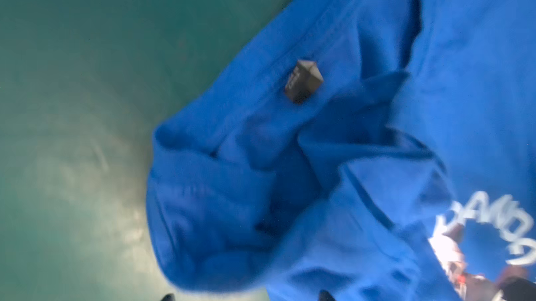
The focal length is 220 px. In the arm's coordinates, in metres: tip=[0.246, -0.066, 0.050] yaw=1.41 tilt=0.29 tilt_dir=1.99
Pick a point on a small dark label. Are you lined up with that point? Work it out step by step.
Small dark label: at (304, 81)
Where the gripper would land: (227, 224)
Offset right in the image ≈ 0.036 m
Offset up in the image ≈ 0.077 m
Image right, in the arm's axes = (cos(yaw), sin(yaw)) = (cos(1.41), sin(1.41)) = (0.160, 0.987)
Image up, in the arm's axes = (-sin(yaw), cos(yaw)) = (-0.987, 0.160)
Move = offset right · image right + offset up · image up = 0.036 · (0.160, 0.987) + 0.077 · (-0.987, 0.160) = (-0.070, 0.048) m
New position = tip + move = (0.246, -0.066) + (-0.070, 0.048) = (0.176, -0.018) m
Length of the move = √((-0.070)² + 0.048²) = 0.085 m
Lined up (within 0.02 m)? 0.085 ≥ 0.02, so no
